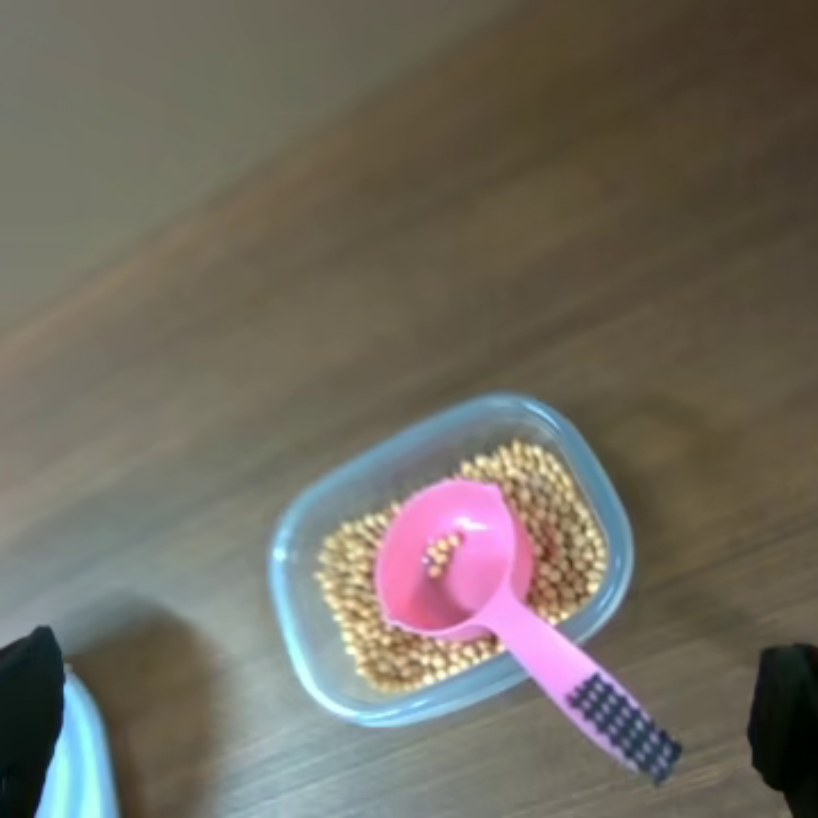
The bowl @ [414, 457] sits 0.262 m from the gripper's fingertips.
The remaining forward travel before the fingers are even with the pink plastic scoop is 0.217 m.
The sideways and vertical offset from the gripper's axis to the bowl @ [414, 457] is 0.004 m left and 0.099 m down.
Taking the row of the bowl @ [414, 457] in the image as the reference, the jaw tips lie below it.
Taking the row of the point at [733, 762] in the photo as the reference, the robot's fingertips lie above it.
